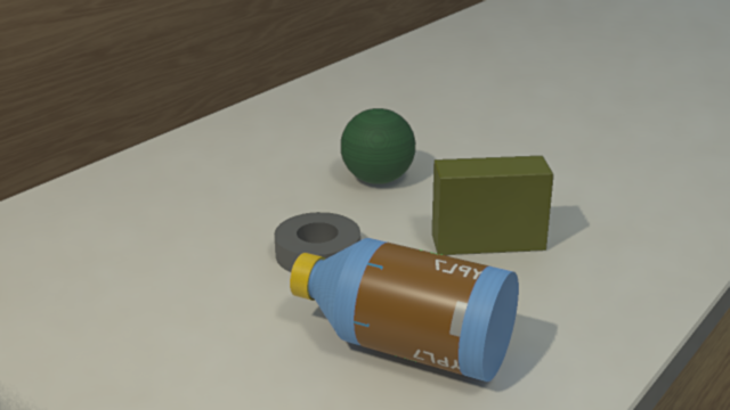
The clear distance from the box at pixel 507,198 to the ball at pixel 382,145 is 0.07 m.
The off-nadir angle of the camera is 62 deg.
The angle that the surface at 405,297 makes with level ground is 50 deg.
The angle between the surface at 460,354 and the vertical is 4 deg.
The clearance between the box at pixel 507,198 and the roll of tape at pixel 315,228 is 0.06 m.
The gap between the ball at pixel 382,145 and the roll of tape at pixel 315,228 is 0.07 m.
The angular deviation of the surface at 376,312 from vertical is 18 deg.
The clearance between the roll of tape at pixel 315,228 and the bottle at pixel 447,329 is 0.04 m.
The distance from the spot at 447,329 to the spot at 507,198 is 0.17 m.
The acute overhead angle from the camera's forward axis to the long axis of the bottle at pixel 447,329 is 64 deg.
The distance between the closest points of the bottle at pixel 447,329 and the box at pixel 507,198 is 0.08 m.
